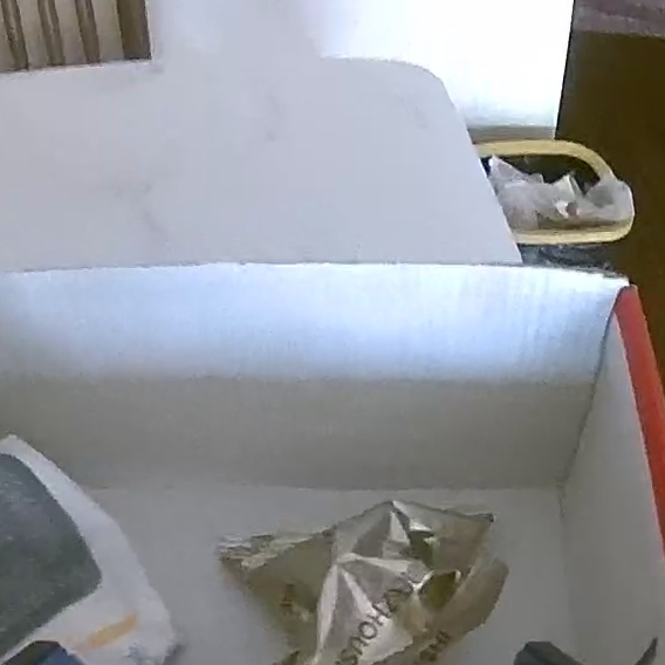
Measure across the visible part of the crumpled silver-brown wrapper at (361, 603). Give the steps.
Real size: about 7.8 cm
Endpoints: (278, 627), (503, 564)
Apparent size = sqrt((503 - 278)^2 + (627 - 564)^2) = 234 px
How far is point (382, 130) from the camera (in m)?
0.487
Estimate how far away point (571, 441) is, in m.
0.301
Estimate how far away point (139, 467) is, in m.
0.325
